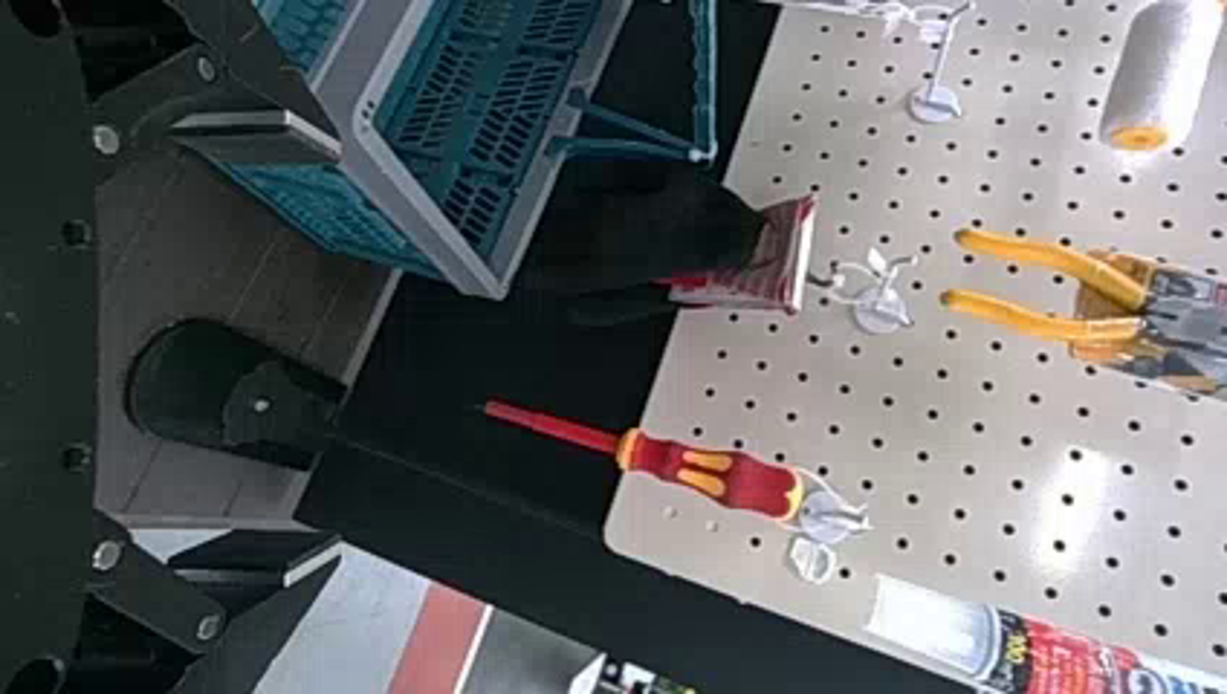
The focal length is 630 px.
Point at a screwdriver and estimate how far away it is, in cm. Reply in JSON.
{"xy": [742, 484], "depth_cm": 33.0}
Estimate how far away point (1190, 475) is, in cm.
38.3
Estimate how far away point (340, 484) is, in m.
0.525
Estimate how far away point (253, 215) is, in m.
0.426
